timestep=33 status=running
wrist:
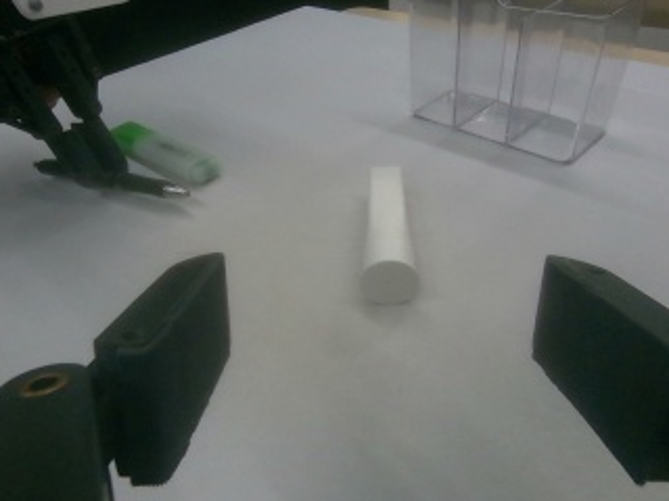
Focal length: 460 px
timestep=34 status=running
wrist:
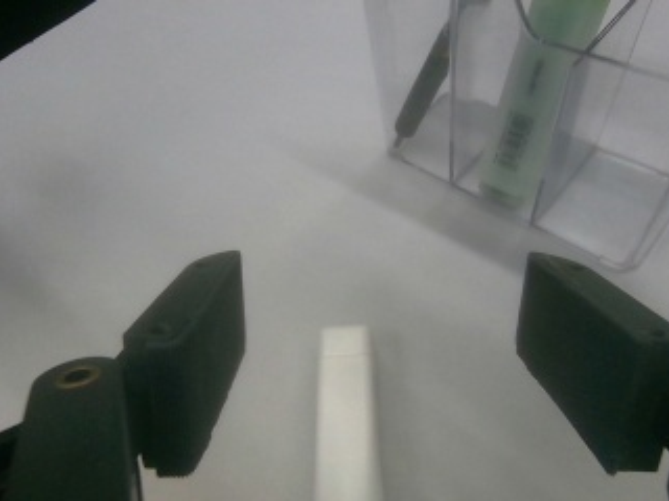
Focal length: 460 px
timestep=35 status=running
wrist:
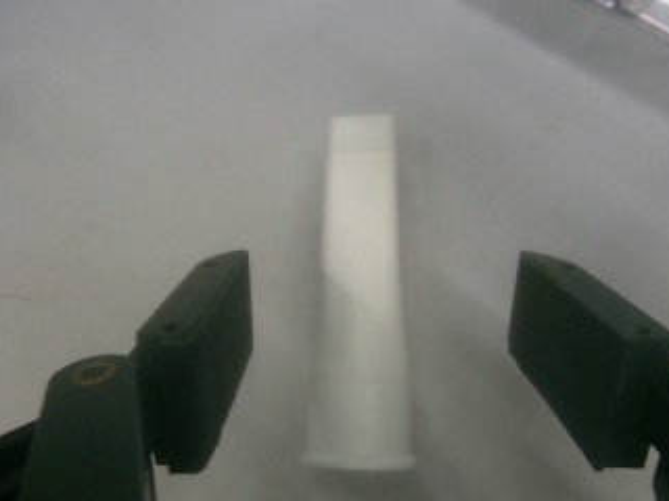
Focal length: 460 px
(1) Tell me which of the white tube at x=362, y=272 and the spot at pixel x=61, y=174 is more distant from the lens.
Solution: spot at pixel x=61, y=174
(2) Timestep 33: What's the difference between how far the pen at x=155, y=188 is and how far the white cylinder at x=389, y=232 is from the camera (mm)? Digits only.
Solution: 78
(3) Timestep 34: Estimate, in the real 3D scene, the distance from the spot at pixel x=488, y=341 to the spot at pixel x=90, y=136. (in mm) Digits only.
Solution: 271
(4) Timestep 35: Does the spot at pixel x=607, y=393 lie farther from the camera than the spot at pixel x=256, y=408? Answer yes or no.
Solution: No
